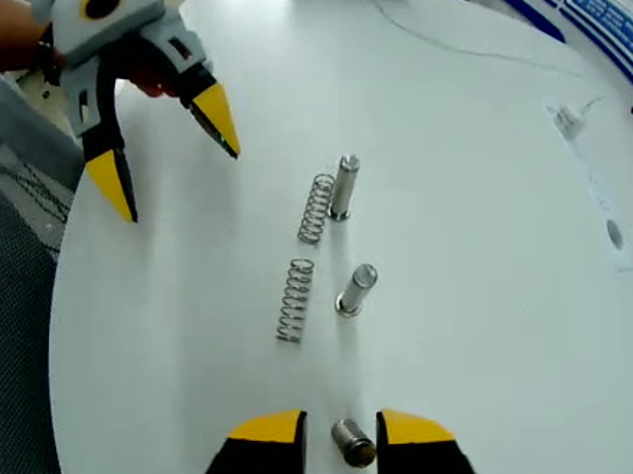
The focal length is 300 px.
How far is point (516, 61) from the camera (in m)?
0.387
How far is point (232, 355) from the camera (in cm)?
17.6
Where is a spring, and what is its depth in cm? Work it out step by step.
Location: (294, 306)
Edge pixels: (288, 340), (302, 259)
Size in the image = √((302 − 288)² + (340 − 259)²) = 82 px
True size ≈ 5.4 cm
Distance = focal length × true size / size in the image = 300 × 5.4 / 82 = 19.8 cm
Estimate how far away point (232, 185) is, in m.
0.217
